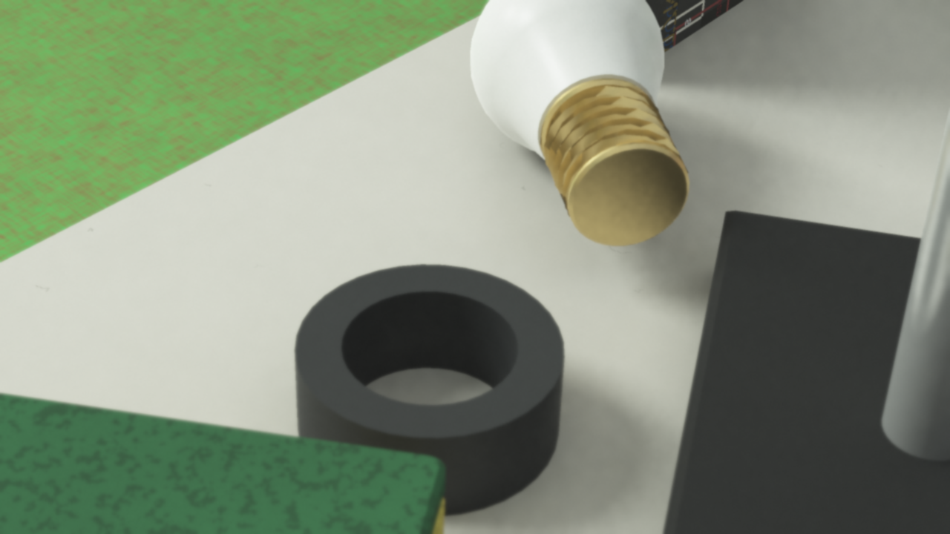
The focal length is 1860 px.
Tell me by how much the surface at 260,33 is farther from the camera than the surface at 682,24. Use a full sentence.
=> The depth of the surface at 260,33 minus the depth of the surface at 682,24 comes out to 139.3 centimeters.
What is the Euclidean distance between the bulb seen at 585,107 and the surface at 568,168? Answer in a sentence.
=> As the crow flies, the bulb seen at 585,107 to the surface at 568,168 is 1.4 centimeters.
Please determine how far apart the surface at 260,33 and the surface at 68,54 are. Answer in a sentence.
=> The vector from the surface at 260,33 to the surface at 68,54 has a length of 18.8 centimeters.
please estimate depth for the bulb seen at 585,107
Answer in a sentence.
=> In camera coordinates, the bulb seen at 585,107 has a depth of 37.6 centimeters.
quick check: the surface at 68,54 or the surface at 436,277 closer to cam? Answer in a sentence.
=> Between the surface at 436,277 and the surface at 68,54, the nearer to the camera turns out to be the surface at 436,277.
